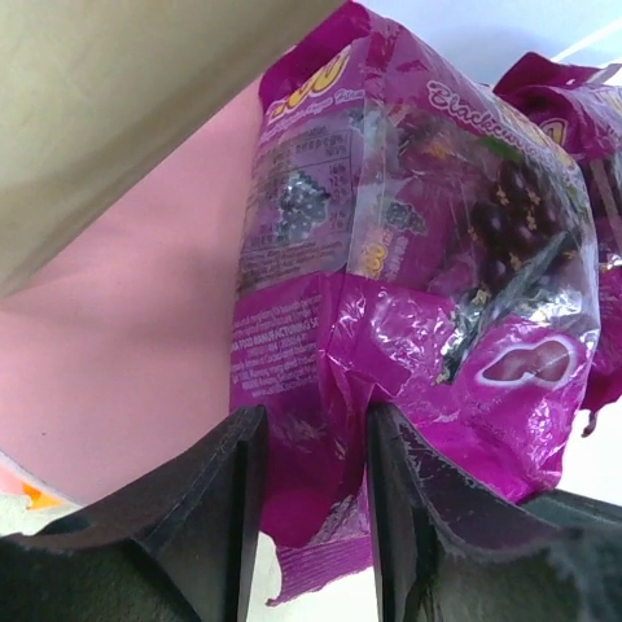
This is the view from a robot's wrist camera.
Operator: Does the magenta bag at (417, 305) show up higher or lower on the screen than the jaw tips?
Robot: higher
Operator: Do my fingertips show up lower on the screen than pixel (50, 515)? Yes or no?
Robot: no
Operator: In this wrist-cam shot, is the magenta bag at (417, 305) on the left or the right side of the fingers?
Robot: right
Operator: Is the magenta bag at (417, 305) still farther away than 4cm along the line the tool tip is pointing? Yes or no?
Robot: no
